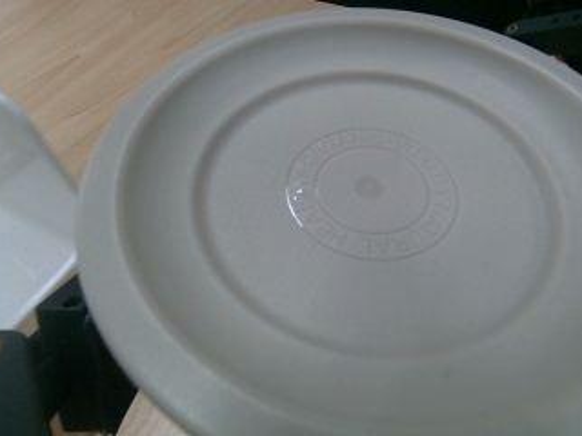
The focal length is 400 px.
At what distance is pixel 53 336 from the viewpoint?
2.67 inches

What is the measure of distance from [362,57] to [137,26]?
0.984 feet

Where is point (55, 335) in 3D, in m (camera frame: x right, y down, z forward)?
(-0.039, 0.020, 0.068)

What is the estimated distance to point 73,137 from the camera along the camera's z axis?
0.25 metres

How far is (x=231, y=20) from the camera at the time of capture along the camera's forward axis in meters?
0.33

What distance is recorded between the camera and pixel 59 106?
0.892 feet

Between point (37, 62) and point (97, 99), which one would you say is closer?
point (97, 99)

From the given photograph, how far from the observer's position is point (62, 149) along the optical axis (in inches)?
9.69

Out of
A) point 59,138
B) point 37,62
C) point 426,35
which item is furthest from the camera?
point 37,62

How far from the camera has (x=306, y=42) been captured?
0.10m

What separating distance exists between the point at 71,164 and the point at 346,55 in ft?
0.66

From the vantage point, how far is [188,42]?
310 mm

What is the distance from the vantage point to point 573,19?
0.18 metres

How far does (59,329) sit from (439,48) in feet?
0.33

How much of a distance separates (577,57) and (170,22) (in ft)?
0.96

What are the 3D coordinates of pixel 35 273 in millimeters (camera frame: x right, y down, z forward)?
(-118, 26, 188)

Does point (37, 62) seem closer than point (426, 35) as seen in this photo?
No

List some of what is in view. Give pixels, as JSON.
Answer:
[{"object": "grey plate", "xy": [381, 218]}]
